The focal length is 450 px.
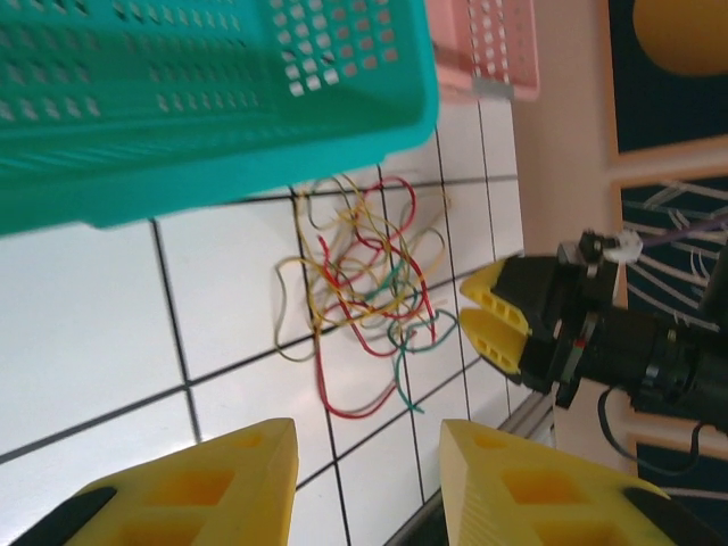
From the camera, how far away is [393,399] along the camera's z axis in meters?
0.395

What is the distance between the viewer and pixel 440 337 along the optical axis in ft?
1.486

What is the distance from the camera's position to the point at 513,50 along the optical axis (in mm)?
445

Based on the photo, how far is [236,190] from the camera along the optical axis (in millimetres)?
161

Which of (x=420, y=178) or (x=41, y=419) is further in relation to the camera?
(x=420, y=178)

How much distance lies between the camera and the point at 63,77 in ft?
0.682

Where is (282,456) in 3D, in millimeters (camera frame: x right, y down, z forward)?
(-14, 33, 81)

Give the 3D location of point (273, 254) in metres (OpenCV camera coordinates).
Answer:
(-0.059, -0.014, 0.301)

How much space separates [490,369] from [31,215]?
1.636 feet

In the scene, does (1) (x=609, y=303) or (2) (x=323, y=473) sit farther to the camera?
(2) (x=323, y=473)

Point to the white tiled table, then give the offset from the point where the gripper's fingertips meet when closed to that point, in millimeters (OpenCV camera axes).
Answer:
(91, 330), offset (-134, -7, 125)

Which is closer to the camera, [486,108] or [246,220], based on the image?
[246,220]

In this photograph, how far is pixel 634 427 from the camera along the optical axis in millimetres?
620

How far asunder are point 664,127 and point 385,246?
40.7 cm

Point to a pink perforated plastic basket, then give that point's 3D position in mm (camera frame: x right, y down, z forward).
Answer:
[491, 41], at (133, -239, 456)

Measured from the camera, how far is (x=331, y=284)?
33.6 centimetres

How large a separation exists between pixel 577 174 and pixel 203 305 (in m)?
0.537

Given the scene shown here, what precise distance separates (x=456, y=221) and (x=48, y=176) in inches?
15.96

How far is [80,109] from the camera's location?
0.213 metres

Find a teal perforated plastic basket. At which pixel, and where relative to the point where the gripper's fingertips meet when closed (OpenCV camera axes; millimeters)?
(217, 104), offset (-87, -137, 174)
